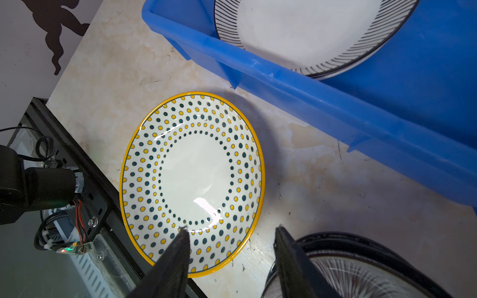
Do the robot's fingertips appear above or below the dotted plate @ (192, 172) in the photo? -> The robot's fingertips appear below the dotted plate @ (192, 172) in the photo.
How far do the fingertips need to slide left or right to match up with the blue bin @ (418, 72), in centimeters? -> It's 19.3 cm right.
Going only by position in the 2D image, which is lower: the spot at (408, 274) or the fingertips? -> In the 2D image, the spot at (408, 274) appears lower than the fingertips.
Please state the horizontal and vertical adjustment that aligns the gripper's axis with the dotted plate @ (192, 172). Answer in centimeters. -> The sideways and vertical offset from the gripper's axis to the dotted plate @ (192, 172) is 5.2 cm left and 5.6 cm down.
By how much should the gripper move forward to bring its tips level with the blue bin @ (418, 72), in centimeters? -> About 11.7 cm.
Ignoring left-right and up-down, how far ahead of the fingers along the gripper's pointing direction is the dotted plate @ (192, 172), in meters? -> 0.133 m ahead.
